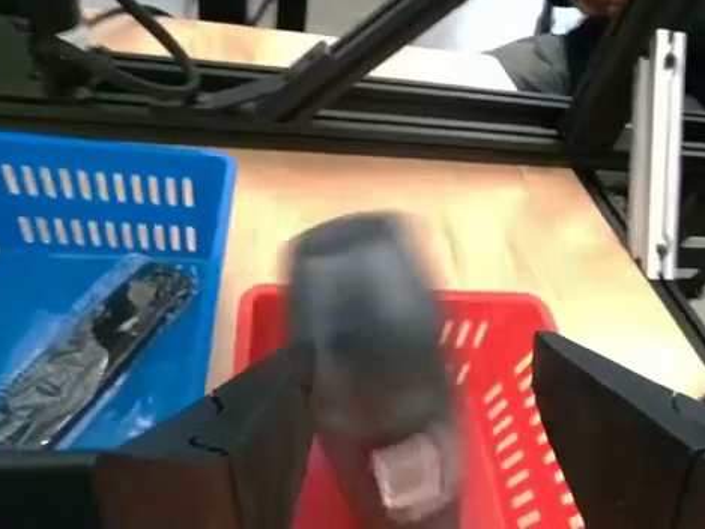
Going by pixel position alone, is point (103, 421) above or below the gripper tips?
below
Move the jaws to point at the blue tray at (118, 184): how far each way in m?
left by 0.119 m, up by 0.017 m
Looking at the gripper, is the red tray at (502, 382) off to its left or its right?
right
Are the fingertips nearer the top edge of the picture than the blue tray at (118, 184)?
nope
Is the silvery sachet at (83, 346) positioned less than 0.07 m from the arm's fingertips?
nope
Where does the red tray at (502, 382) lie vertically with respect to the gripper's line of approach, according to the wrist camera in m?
down by 0.054 m
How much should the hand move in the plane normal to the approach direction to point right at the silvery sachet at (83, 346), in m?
left by 0.125 m, down by 0.039 m
